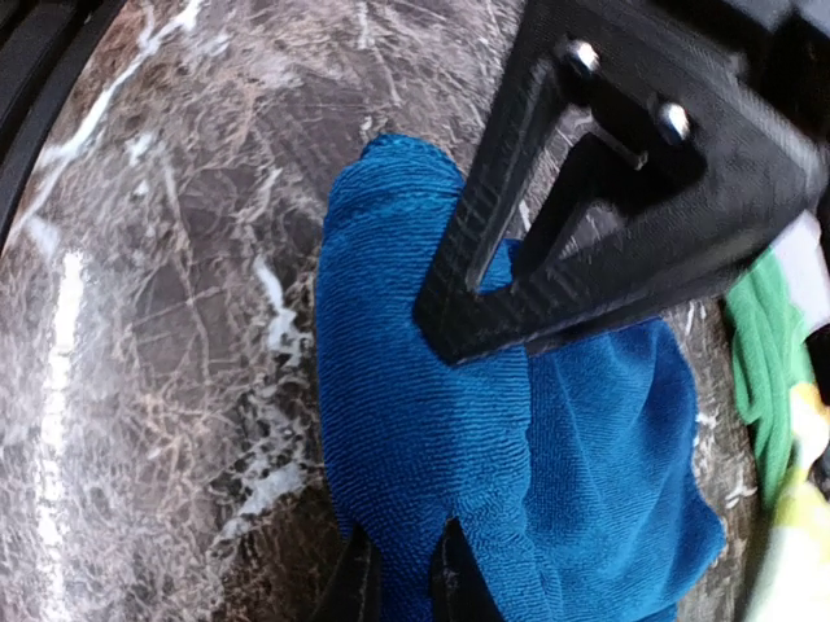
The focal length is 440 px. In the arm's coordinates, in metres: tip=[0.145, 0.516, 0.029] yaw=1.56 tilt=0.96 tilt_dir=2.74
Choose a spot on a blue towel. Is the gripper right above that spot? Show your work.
Blue towel: at (558, 452)
Where the gripper would land: (404, 537)
Offset right in the image ≈ 0.057 m
Offset up in the image ≈ 0.022 m
Image right, in the arm's axes = (cos(yaw), sin(yaw)) = (cos(1.56), sin(1.56)) = (0.011, 1.000)
Image up, in the arm's axes = (-sin(yaw), cos(yaw)) = (-1.000, 0.011)
Move = offset right × image right + offset up × image up = 0.057 × (0.011, 1.000) + 0.022 × (-1.000, 0.011) = (-0.021, 0.057) m
Target = tip + move = (0.145, 0.516) + (-0.021, 0.057) = (0.124, 0.573) m
Length of the move = √((-0.021)² + 0.057²) = 0.061 m
Lined up (within 0.02 m)? 0.061 ≥ 0.02, so no
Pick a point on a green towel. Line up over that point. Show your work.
Green towel: at (770, 359)
Where the gripper would land: (404, 537)
Offset right in the image ≈ 0.280 m
Offset up in the image ≈ 0.073 m
Image right, in the arm's axes = (cos(yaw), sin(yaw)) = (cos(1.56), sin(1.56)) = (0.011, 1.000)
Image up, in the arm's axes = (-sin(yaw), cos(yaw)) = (-1.000, 0.011)
Move = offset right × image right + offset up × image up = 0.280 × (0.011, 1.000) + 0.073 × (-1.000, 0.011) = (-0.070, 0.281) m
Target = tip + move = (0.145, 0.516) + (-0.070, 0.281) = (0.075, 0.797) m
Length of the move = √((-0.070)² + 0.281²) = 0.290 m
Lined up already (within 0.02 m)? 0.290 ≥ 0.02, so no
